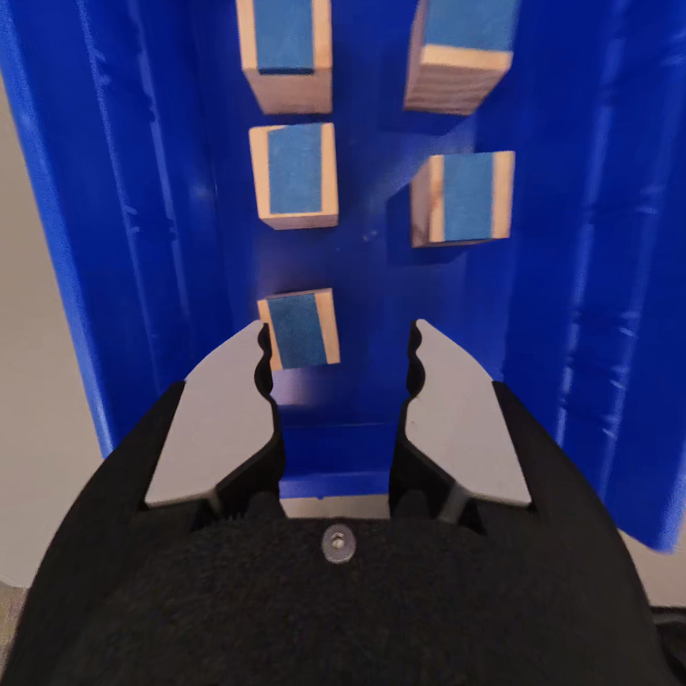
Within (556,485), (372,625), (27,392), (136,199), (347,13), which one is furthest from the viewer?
(27,392)

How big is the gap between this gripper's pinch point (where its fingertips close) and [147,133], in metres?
0.112

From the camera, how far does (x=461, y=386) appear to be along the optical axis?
8.8cm

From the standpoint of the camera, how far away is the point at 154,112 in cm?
12.0

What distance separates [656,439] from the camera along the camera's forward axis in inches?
4.44

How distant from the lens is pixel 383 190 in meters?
0.174

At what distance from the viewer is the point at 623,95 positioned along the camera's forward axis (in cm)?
11.5

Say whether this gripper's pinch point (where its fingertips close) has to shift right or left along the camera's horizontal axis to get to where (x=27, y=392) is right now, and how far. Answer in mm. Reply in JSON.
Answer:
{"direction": "left", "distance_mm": 220}

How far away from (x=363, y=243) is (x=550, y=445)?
0.146 meters

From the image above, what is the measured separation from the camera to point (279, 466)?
2.99 inches

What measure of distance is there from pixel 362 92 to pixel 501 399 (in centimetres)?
18.0

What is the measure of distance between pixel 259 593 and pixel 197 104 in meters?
0.207

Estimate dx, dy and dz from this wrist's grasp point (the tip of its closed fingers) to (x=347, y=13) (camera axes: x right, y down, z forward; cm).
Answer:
(0.4, -16.6, 1.0)

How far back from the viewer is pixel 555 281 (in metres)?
0.152

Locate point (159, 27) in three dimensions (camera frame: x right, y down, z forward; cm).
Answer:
(-7.9, -13.6, 12.4)

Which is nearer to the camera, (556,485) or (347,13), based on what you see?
(556,485)

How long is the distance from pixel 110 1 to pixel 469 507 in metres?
0.192

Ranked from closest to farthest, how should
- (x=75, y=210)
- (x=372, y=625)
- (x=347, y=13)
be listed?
(x=372, y=625), (x=75, y=210), (x=347, y=13)

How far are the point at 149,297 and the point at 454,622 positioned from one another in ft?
0.436

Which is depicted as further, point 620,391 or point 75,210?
point 620,391

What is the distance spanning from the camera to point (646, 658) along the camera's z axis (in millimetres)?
41

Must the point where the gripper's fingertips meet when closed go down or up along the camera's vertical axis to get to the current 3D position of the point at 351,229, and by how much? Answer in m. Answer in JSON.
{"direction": "up", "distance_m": 0.061}

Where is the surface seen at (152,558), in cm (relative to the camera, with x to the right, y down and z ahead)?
(-3.3, 3.8, 5.0)

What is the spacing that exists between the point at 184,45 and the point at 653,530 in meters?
0.304

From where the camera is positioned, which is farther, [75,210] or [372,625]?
[75,210]

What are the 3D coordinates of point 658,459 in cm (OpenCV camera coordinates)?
(12.3, 4.5, 11.3)

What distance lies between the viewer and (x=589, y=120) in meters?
0.128
